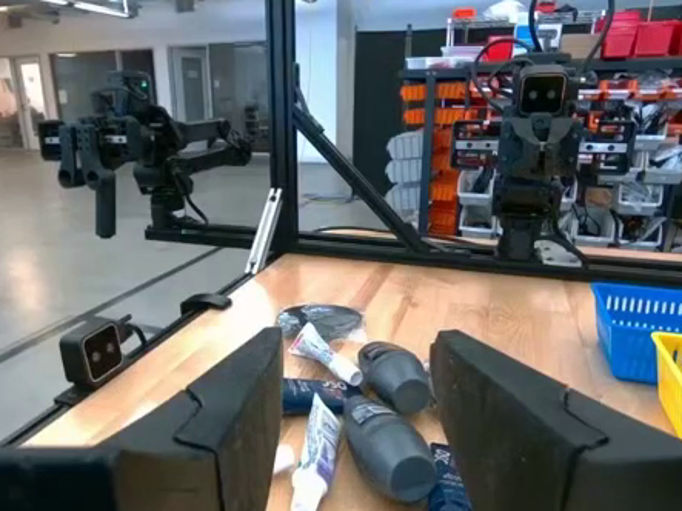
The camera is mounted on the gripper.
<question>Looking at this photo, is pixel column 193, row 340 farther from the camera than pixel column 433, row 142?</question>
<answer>No.</answer>
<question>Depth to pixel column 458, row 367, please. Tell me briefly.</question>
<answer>Depth: 0.1 m.</answer>
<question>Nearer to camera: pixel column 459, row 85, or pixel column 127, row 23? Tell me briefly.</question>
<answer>That would be pixel column 459, row 85.</answer>
